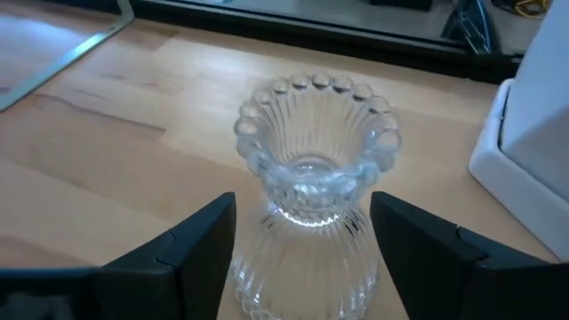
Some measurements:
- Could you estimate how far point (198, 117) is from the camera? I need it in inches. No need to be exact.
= 8
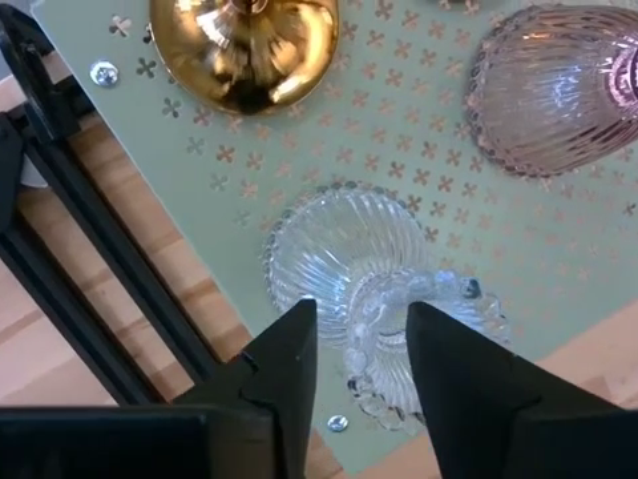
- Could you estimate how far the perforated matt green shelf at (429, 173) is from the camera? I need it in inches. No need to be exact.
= 7
